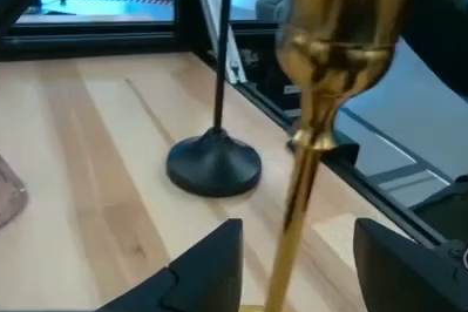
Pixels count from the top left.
For a straight-on approach to the gold holder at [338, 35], what lateral and vertical repositioning does the gripper need first?
[A] 0.3 cm right, 5.5 cm up [B] 0.3 cm right, 5.5 cm down
Answer: A
